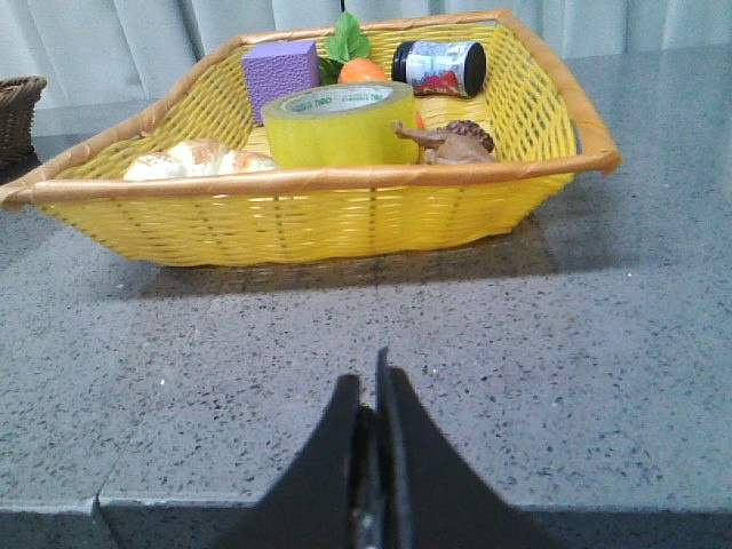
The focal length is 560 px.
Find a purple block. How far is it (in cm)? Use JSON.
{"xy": [281, 73], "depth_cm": 50.2}
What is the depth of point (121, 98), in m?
0.773
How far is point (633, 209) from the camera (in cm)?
33.5
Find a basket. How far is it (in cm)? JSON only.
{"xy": [319, 219], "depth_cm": 27.8}
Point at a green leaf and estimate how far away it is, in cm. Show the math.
Pixel: (345, 41)
Endpoints: (334, 31), (367, 53)
Apparent size = √((367 - 334)² + (53 - 31)²) = 40 px
Physical size ≈ 3.9 cm
Distance from the camera = focal length × physical size / apparent size = 560 × 3.9 / 40 = 54.6 cm
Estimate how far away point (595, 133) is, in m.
0.266
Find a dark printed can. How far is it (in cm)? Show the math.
Pixel: (440, 66)
Endpoints: (392, 68), (486, 70)
Apparent size = √((486 - 392)² + (70 - 68)²) = 94 px
Physical size ≈ 8.8 cm
Distance from the camera = focal length × physical size / apparent size = 560 × 8.8 / 94 = 52.4 cm
